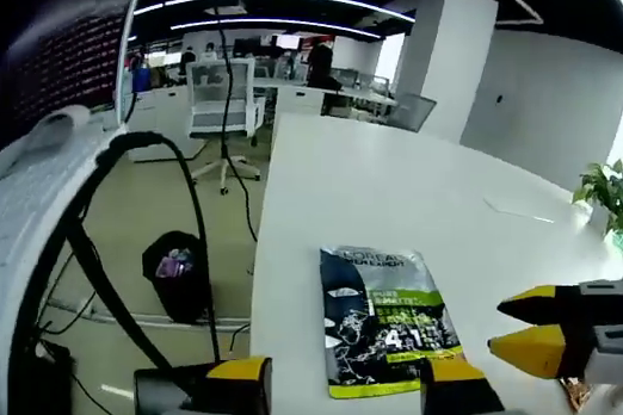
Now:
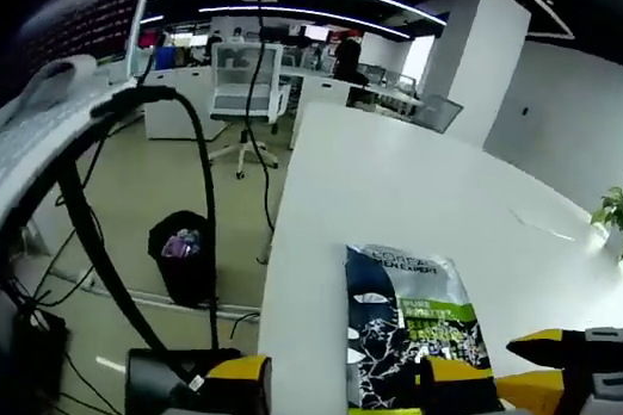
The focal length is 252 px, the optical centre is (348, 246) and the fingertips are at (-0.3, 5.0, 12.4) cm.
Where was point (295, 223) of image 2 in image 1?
[275, 234]
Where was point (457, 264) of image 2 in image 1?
[425, 256]
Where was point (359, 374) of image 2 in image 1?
[336, 356]
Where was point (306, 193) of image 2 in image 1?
[283, 206]
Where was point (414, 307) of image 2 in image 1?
[383, 296]
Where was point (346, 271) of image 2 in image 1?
[321, 272]
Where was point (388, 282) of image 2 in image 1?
[359, 277]
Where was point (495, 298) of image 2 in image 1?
[464, 284]
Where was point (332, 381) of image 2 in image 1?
[314, 366]
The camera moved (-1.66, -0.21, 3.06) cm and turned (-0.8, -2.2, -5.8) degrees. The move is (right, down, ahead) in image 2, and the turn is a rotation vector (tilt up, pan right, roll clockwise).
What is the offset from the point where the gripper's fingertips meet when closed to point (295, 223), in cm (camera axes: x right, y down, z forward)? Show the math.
Match in image 1: (275, 234)
Lens distortion: small
Without the rotation = (275, 234) rotated by (0.8, 2.2, 5.8) degrees = (287, 224)
Shift in x = 287 - 295 = -8 px, too small to triangulate
Depth by eye ~ 23.8 cm
Right of the camera = (x - centre x) * depth / focal length = (295 - 348) * 23.8 / 252 = -5.0 cm
Down from the camera = (y - centre y) * depth / focal length = (223 - 246) * 23.8 / 252 = -2.2 cm
From the fingertips = (right, down, depth) - fingertips = (-5.0, -2.2, 23.8) - (-0.3, 5.0, 12.4) = (-4.7, -7.2, 11.4) cm
Would closing now pinch that exact spot? no
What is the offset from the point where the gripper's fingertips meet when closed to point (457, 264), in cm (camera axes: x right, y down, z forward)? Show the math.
Match in image 1: (425, 256)
Lens distortion: too large to triangulate
Depth by eye ~ 25.6 cm
Right of the camera ~ 11.9 cm
Down from the camera ~ 2.0 cm
From the fingertips = (right, down, depth) - fingertips = (11.9, 2.0, 25.6) - (-0.3, 5.0, 12.4) = (12.2, -3.0, 13.2) cm
Would closing now pinch that exact spot? no
